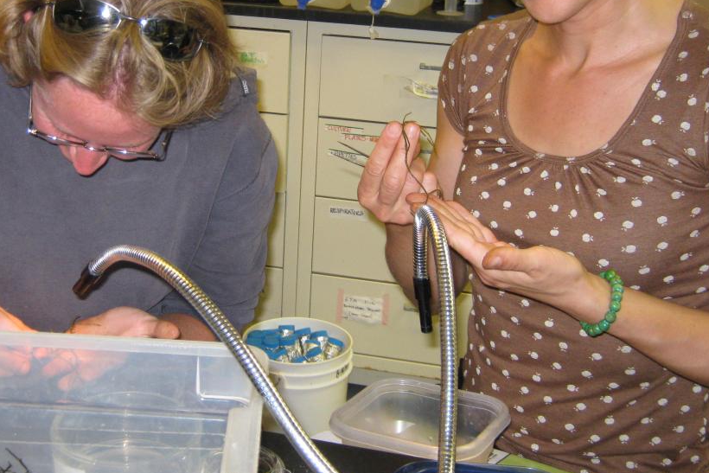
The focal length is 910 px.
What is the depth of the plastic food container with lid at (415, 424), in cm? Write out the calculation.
Edges: (339, 407), (500, 436)
Physical size: about 18.4 cm
Size in the image = sqrt((500 - 339)^2 + (436 - 407)^2) = 164 px
Depth = focal length * physical size / size in the image = 910 * 18.4 / 164 = 102.1 cm
